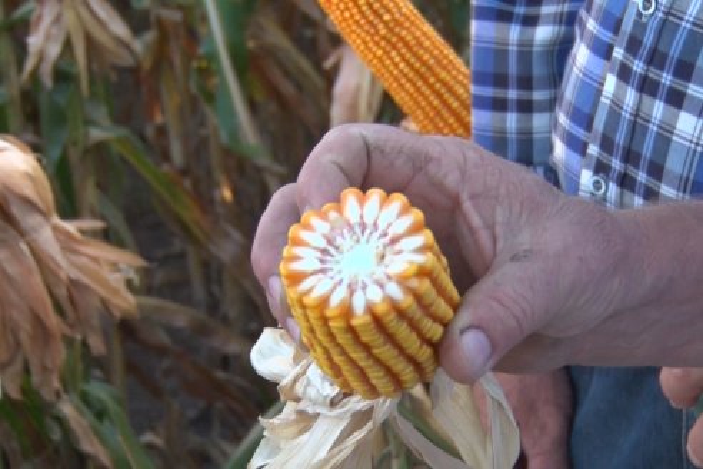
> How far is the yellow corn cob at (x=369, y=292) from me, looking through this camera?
25 in, roughly.
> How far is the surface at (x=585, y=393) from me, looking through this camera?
36 in, roughly.
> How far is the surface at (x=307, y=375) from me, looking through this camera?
30 in, roughly.
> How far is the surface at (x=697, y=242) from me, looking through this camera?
28 in, roughly.
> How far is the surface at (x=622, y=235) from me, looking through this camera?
27 in, roughly.
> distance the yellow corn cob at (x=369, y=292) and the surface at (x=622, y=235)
Straight line: 4 in.
